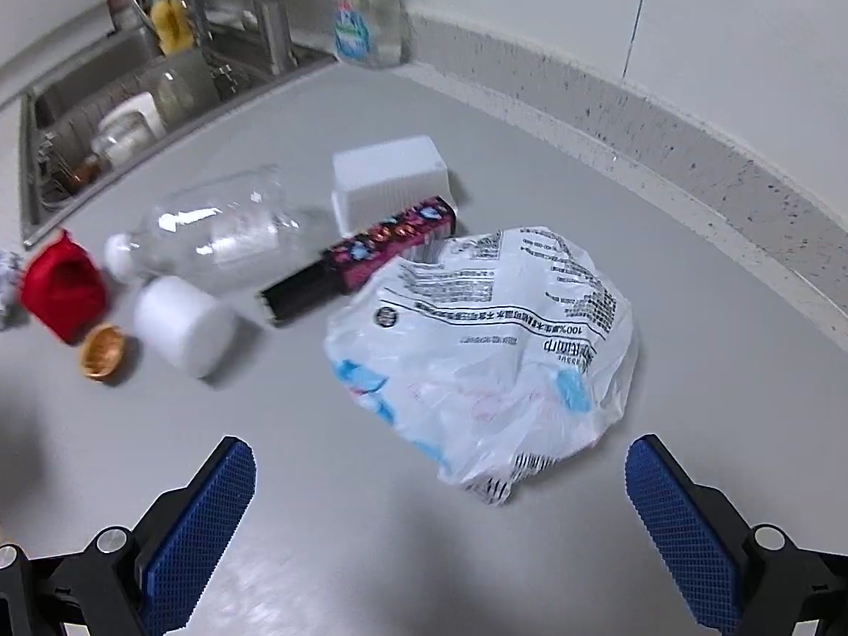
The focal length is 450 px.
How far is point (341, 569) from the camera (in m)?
0.174
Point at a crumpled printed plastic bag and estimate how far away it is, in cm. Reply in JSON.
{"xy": [496, 349], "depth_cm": 19.0}
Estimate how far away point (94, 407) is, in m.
0.211
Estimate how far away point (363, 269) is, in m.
0.252
